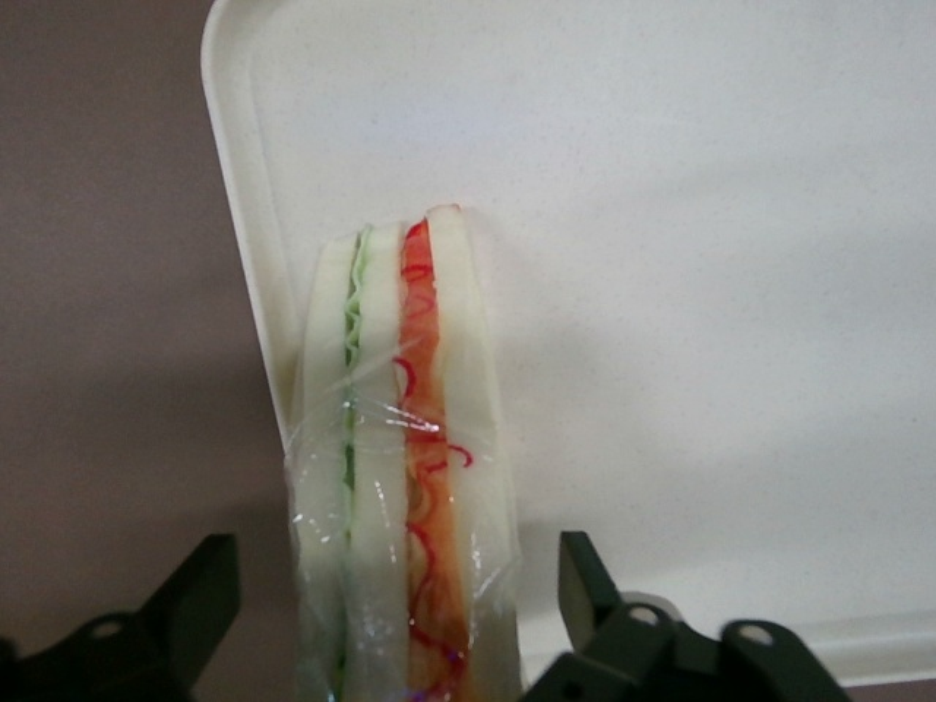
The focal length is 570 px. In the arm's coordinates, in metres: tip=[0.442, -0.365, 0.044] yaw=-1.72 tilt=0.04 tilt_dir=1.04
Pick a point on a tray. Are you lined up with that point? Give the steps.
Tray: pixel (702, 293)
Spot straight below the gripper: (429, 540)
Offset right in the picture ~ 0.089 m
Offset up in the picture ~ 0.069 m
Picture right, in the arm's axes = (cos(yaw), sin(yaw)) = (cos(-1.72), sin(-1.72)) = (-0.149, -0.989)
Picture up, in the arm's axes = (-sin(yaw), cos(yaw)) = (0.989, -0.149)
Move = offset right * picture right + offset up * picture up = 0.089 * (-0.149, -0.989) + 0.069 * (0.989, -0.149) = (0.055, -0.098) m
Goal = tip + move = (0.442, -0.365) + (0.055, -0.098) = (0.497, -0.463) m
Length of the move = sqrt(0.055**2 + (-0.098)**2) = 0.112 m
Lined up (within 0.02 m)? 0.112 >= 0.02, so no
